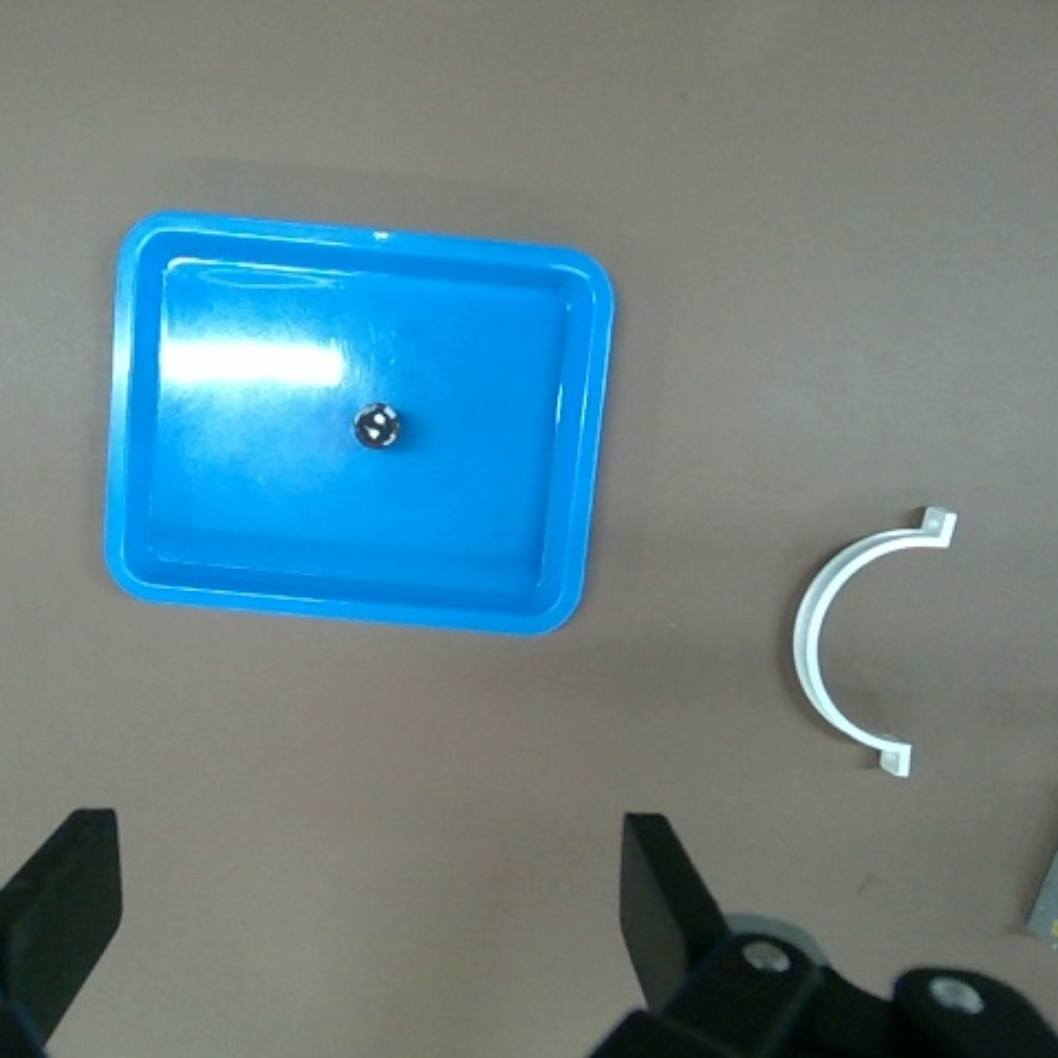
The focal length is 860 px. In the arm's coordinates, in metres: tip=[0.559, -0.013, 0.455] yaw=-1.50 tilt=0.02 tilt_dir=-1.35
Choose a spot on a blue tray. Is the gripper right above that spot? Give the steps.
Blue tray: at (355, 428)
Where the gripper would land: (400, 570)
Error right in the picture ~ -0.027 m
Error up in the picture ~ 0.100 m
Picture right, in the arm's axes = (cos(yaw), sin(yaw)) = (cos(-1.50), sin(-1.50)) = (0.071, -0.997)
Picture up, in the arm's axes = (-sin(yaw), cos(yaw)) = (0.997, 0.071)
Move = error right * picture right + error up * picture up = -0.027 * (0.071, -0.997) + 0.100 * (0.997, 0.071) = (0.098, 0.034) m
Target = tip + move = (0.559, -0.013) + (0.098, 0.034) = (0.657, 0.021) m
Length of the move = sqrt(0.098**2 + 0.034**2) = 0.104 m
Lined up (within 0.02 m)? 0.104 >= 0.02, so no
